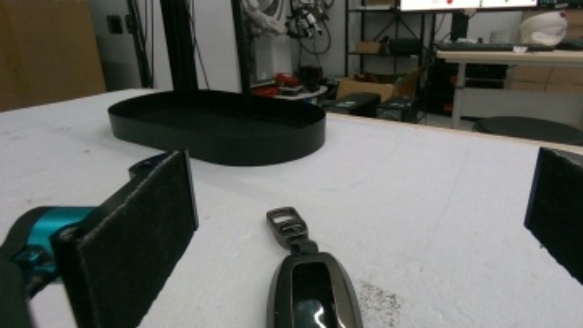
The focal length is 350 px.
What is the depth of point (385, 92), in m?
2.589
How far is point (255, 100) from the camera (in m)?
0.491
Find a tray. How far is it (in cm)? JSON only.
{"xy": [251, 123], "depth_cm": 47.1}
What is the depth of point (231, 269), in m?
0.202
